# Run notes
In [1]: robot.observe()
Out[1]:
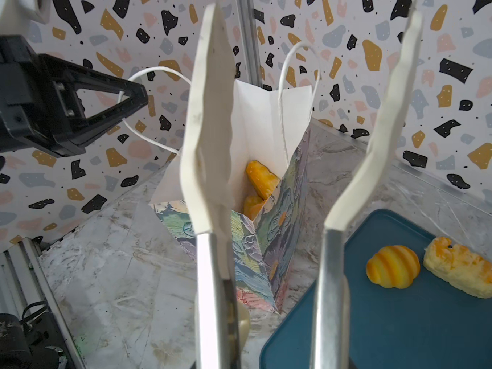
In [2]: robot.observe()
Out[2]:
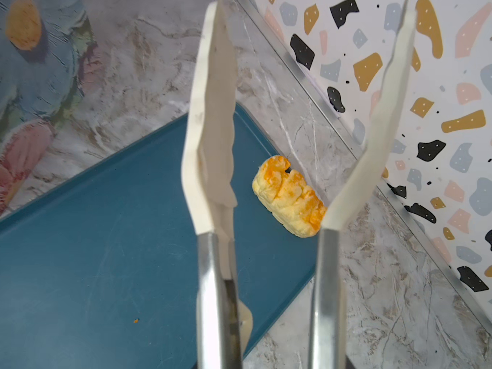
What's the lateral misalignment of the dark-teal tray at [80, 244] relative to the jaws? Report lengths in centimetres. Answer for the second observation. With respect to the gripper tips, the lateral displacement of the dark-teal tray at [80, 244] is 21.2 centimeters left.
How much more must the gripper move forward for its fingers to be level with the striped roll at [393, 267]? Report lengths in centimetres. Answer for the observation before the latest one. The remaining forward travel before the fingers are even with the striped roll at [393, 267] is 26.6 centimeters.
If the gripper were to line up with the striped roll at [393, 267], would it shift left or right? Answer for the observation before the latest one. With the gripper as reference, the striped roll at [393, 267] sits to the right.
